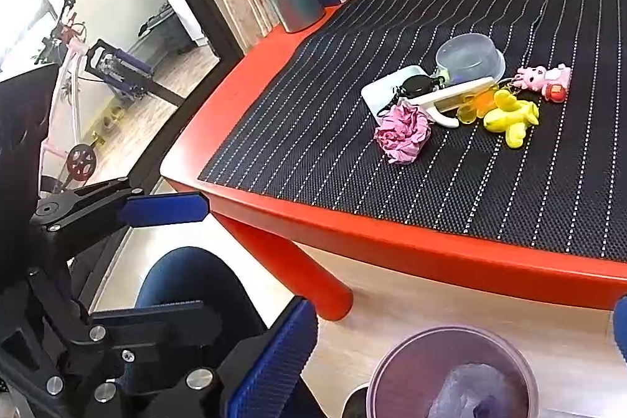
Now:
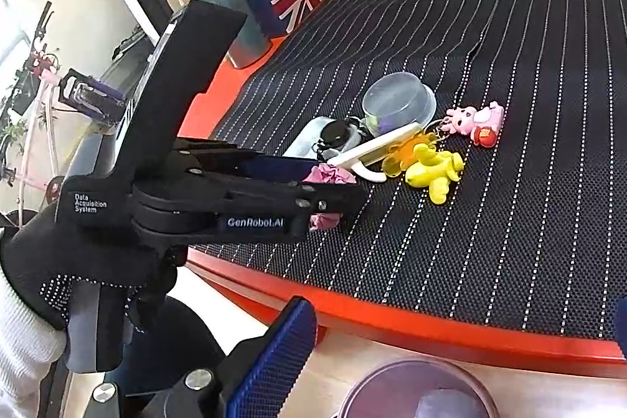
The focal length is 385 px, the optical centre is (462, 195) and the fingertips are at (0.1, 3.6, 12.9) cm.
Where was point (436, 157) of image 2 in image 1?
[515, 104]
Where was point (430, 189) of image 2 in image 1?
[506, 134]
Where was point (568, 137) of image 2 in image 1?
out of view
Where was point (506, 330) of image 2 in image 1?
[586, 258]
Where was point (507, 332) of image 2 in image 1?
[586, 260]
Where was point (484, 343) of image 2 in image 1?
[564, 271]
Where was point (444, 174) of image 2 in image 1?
[524, 118]
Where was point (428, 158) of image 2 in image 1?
[508, 104]
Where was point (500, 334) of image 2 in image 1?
[580, 261]
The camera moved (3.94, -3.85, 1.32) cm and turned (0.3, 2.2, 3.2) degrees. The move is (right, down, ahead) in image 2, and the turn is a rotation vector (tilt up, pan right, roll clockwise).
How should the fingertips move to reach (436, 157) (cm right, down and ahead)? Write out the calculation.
Same point in image 1: (515, 104)
Lens distortion: small
Corrected for the turn = (515, 104) rotated by (-0.3, -2.2, -3.2) degrees = (495, 104)
Shift in x = 495 - 436 = 59 px
Pixels from centre = 495 - 462 = 33 px
Depth = (focal length · move right - pixels from centre · move ahead) / shift = (385 · 3.94 - 33 · 1.32) / 59 = (1516.9 - 43.56) / 59 = 1473.34 / 59 = 25.0 cm
Right of the camera = (x - centre x) · depth / focal length = (436 - 462) · 25.0 / 385 = -1.7 cm
Down from the camera = (y - centre y) · depth / focal length = (157 - 195) · 25.0 / 385 = -2.5 cm
From the fingertips = (right, down, depth) - fingertips = (-1.7, -2.5, 25.0) - (0.1, 3.6, 12.9) = (-1.8, -6.1, 12.1) cm
Between the fingers? no
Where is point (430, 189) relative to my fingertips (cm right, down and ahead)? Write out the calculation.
Same point in image 1: (506, 134)
Lens distortion: small
Corrected for the turn = (506, 134) rotated by (-0.3, -2.2, -3.2) degrees = (488, 134)
Shift in x = 488 - 430 = 58 px
Pixels from centre = 488 - 462 = 26 px
Depth = (focal length · move right - pixels from centre · move ahead) / shift = (385 · 3.94 - 26 · 1.32) / 58 = (1516.9 - 34.32) / 58 = 1482.58 / 58 = 25.6 cm
Right of the camera = (x - centre x) · depth / focal length = (430 - 462) · 25.6 / 385 = -2.1 cm
Down from the camera = (y - centre y) · depth / focal length = (189 - 195) · 25.6 / 385 = -0.4 cm
From the fingertips = (right, down, depth) - fingertips = (-2.1, -0.4, 25.6) - (0.1, 3.6, 12.9) = (-2.2, -4.0, 12.7) cm
Between the fingers? no
